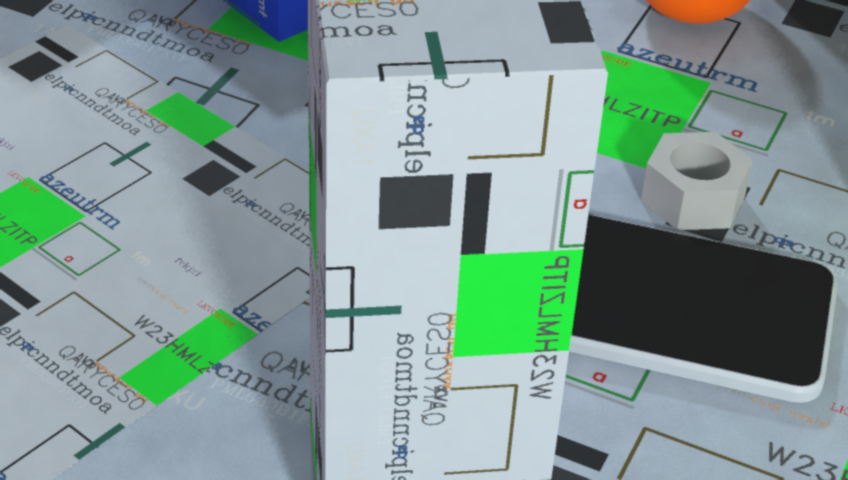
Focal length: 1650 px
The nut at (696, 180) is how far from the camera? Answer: approx. 666 millimetres
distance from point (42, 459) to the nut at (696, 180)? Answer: approx. 279 millimetres
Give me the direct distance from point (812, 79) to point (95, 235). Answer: approx. 334 millimetres
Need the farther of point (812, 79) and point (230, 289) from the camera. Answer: point (812, 79)
